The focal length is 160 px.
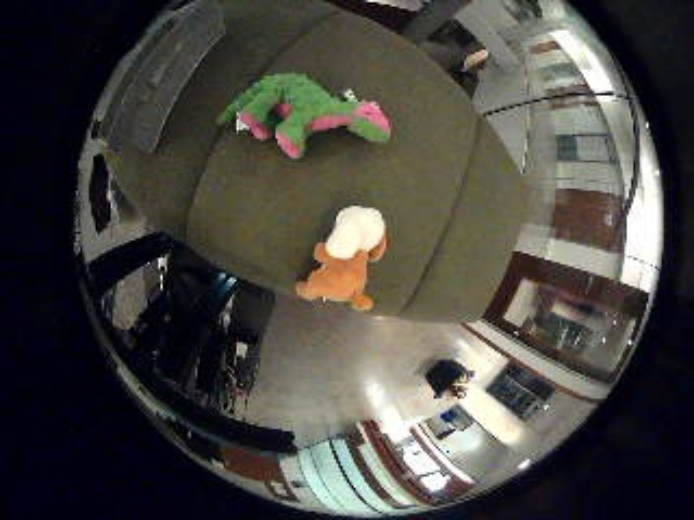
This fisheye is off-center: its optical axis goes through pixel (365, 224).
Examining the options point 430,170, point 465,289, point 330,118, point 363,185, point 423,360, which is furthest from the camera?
point 423,360

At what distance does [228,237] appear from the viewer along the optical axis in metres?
0.247

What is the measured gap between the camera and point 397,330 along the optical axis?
3.416ft

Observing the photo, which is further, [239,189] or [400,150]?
[400,150]

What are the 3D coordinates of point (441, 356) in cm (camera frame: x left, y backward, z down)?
(-76.9, -132.6, 144.0)

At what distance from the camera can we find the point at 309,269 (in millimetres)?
308

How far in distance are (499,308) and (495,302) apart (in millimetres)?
86

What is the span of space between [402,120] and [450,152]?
161 mm

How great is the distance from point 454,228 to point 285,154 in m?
0.449

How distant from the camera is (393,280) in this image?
386mm

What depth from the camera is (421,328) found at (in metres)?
1.127

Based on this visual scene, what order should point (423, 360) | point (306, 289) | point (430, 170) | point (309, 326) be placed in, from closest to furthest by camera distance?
point (306, 289)
point (430, 170)
point (309, 326)
point (423, 360)

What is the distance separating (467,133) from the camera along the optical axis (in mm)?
411

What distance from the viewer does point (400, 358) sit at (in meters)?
1.100

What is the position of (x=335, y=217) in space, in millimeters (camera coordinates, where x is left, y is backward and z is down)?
(65, -307, -7)

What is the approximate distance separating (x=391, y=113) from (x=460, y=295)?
0.606 meters

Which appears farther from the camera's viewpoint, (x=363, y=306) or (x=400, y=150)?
(x=400, y=150)

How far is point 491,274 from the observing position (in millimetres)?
571

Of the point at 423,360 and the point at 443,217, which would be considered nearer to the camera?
the point at 443,217

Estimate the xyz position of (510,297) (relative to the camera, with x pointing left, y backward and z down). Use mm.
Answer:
(-1305, -1104, 705)

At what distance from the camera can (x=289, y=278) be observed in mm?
298

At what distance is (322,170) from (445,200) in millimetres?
314

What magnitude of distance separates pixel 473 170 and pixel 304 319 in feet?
3.489
